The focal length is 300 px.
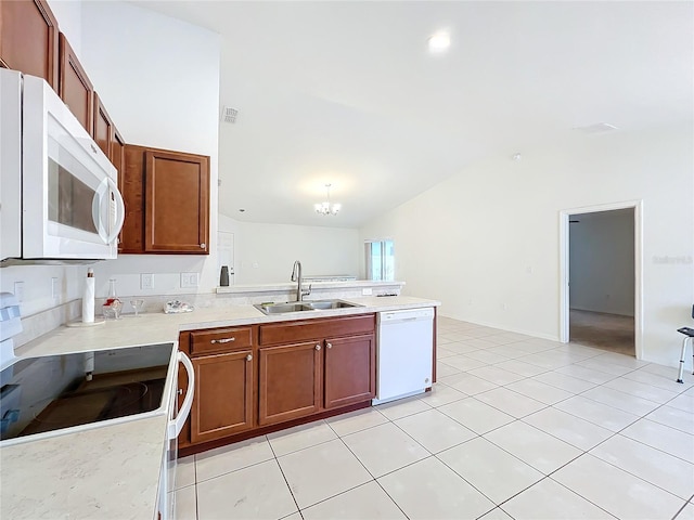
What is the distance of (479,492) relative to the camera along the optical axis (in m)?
1.69

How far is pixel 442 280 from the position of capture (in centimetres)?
670

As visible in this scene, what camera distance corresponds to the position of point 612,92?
292 cm

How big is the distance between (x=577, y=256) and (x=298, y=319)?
28.5ft

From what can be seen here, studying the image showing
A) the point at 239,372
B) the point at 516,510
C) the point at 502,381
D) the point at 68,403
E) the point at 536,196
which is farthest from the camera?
the point at 536,196

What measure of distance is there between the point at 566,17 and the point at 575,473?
9.89 ft

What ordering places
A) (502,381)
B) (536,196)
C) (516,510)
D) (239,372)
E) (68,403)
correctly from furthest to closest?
(536,196) > (502,381) > (239,372) > (516,510) > (68,403)

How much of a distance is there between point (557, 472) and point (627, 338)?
184 inches

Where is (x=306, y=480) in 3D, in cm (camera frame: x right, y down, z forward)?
(-24, 130, 177)

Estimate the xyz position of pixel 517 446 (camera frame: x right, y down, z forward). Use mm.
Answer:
(1189, 1302, 2096)

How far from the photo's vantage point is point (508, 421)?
2.42 m

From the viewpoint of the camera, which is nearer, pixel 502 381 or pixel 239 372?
pixel 239 372

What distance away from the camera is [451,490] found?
5.59 feet

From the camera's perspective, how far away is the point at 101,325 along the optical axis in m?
1.86

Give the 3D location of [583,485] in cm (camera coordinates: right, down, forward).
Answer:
(137, 130, 174)

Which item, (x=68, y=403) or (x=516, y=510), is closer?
(x=68, y=403)

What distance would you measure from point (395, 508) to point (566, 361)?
11.2 feet

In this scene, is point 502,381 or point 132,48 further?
point 502,381

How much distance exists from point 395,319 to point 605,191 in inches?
151

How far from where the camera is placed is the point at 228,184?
607 cm

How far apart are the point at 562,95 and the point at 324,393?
3.67 metres

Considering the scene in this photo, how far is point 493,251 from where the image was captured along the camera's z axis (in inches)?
222

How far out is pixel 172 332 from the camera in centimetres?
172
